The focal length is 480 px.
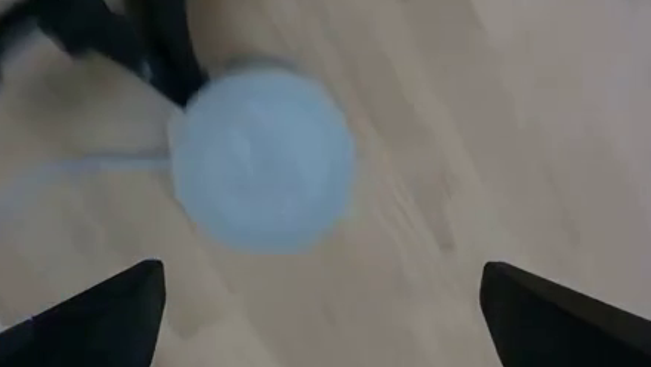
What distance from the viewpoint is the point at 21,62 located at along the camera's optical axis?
25.2 centimetres

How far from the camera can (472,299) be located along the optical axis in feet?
1.055

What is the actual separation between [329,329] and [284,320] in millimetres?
29

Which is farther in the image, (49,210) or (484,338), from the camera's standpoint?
(484,338)

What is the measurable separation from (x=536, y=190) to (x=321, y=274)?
0.478 feet

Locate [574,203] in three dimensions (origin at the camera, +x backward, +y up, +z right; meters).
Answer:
(-0.323, -0.013, 0.158)

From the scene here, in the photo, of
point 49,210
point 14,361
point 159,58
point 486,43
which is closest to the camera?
point 14,361

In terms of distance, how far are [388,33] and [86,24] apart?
167mm

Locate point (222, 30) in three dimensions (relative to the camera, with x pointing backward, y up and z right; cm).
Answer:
(-26.9, 8.7, -5.9)

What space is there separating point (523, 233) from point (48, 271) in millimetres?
297

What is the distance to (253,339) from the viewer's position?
0.987ft

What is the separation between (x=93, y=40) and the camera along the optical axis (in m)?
0.191

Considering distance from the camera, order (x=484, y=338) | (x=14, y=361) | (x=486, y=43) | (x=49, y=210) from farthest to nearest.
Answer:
(x=484, y=338) → (x=486, y=43) → (x=49, y=210) → (x=14, y=361)

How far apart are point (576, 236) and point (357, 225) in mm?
145

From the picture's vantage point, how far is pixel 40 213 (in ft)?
0.872

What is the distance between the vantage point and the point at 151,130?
0.270 metres

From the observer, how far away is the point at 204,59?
0.886 feet

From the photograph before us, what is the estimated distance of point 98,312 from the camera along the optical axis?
0.242ft

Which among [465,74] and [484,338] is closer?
[465,74]

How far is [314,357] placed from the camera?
0.309 m

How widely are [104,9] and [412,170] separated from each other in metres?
0.192

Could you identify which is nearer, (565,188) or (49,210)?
(49,210)

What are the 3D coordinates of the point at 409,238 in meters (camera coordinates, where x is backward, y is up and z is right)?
(-0.308, -0.035, 0.051)
